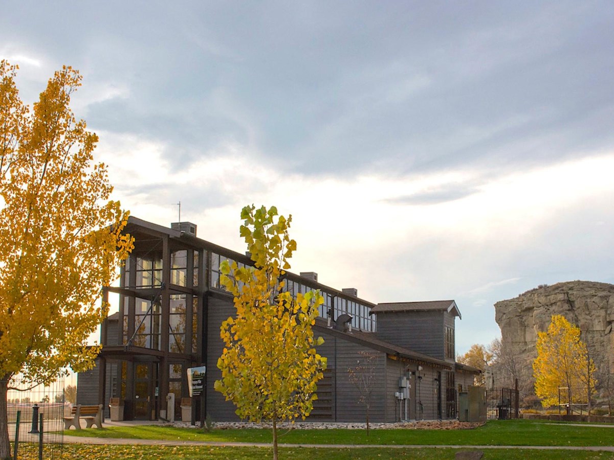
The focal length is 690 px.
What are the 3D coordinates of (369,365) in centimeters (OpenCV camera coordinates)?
(270, 588, 2992)

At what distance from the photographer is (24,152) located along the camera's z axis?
16920 millimetres

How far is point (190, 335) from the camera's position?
105 feet

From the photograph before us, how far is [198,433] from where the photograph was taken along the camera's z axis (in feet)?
80.8

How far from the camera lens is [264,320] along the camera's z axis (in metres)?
10.3

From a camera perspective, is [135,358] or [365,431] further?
[135,358]

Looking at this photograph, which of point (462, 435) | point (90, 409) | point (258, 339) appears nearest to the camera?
point (258, 339)

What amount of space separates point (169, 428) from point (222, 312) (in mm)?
6623

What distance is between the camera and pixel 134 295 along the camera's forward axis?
3318 cm

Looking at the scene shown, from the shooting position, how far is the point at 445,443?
64.2 feet

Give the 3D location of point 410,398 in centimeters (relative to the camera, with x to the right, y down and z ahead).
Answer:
(514, 844, 3431)

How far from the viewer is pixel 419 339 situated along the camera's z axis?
133 ft

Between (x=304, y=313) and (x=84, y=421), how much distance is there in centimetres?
2415

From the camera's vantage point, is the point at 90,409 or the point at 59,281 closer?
the point at 59,281

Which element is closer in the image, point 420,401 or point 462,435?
point 462,435

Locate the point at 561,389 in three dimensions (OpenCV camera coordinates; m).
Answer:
(17.53, 11.00, 47.10)

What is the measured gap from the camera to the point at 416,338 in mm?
40580

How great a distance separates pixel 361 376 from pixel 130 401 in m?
11.2

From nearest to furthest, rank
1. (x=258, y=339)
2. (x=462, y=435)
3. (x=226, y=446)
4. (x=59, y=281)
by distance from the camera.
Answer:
(x=258, y=339) < (x=59, y=281) < (x=226, y=446) < (x=462, y=435)

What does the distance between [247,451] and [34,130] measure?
953 cm

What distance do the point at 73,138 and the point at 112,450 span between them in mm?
8185

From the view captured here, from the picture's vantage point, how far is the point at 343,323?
1443 inches

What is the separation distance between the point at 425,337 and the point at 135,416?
17.0m
